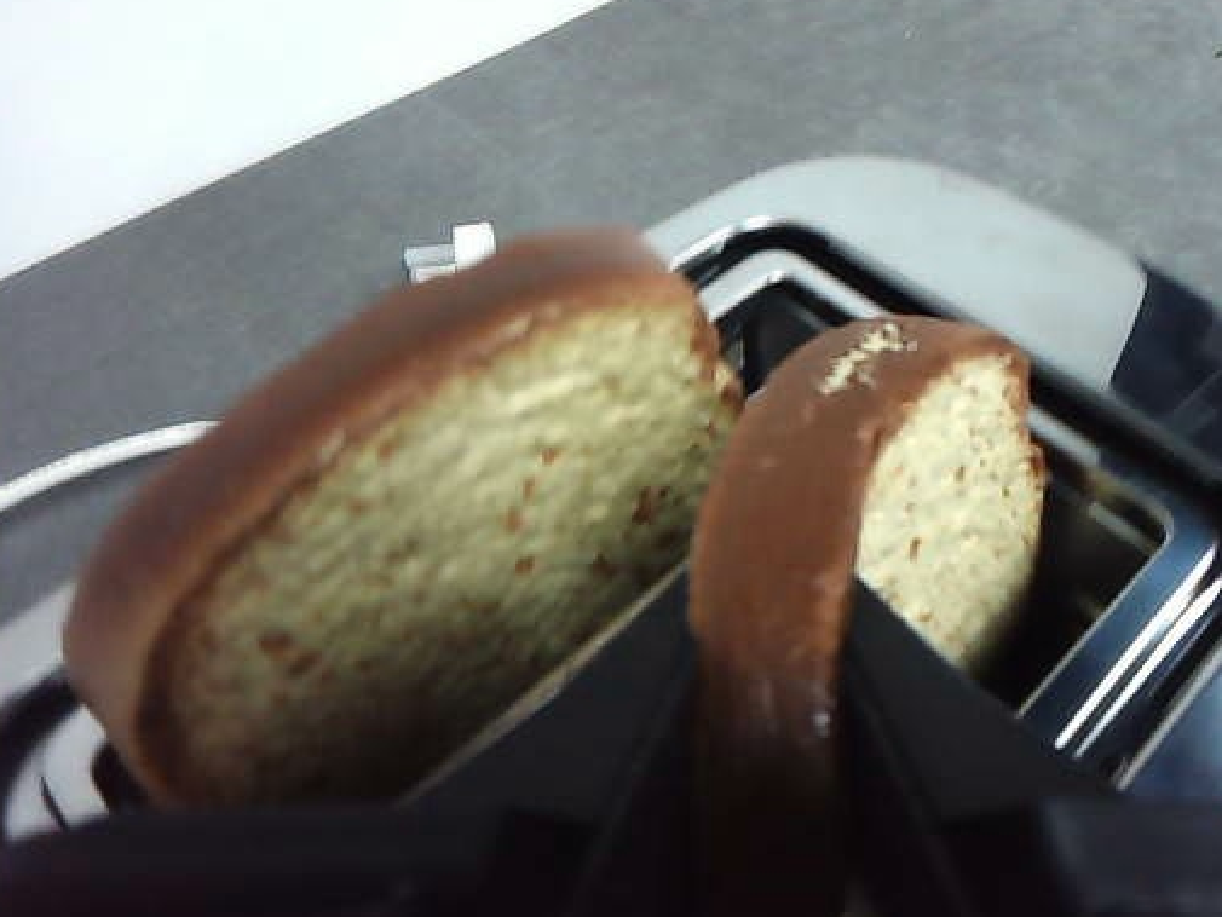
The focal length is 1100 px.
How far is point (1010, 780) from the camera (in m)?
0.08
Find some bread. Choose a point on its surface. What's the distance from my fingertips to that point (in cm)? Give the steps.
Where the fingertips would meet: at (764, 593), depth: about 13.3 cm
Bread: at (453, 489), depth: about 15.4 cm
Forward = object depth - fingertip depth = 15.4 - 13.3 = 2.1 cm
Right of the fingertips: about -4.4 cm
Down from the fingertips: about -1.0 cm
Distance = sqrt(forward^2 + right^2 + down^2) = sqrt(2.1^2 + (-4.4)^2 + (-1.0)^2) = 5.0 cm
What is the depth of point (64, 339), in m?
0.47
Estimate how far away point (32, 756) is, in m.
0.16
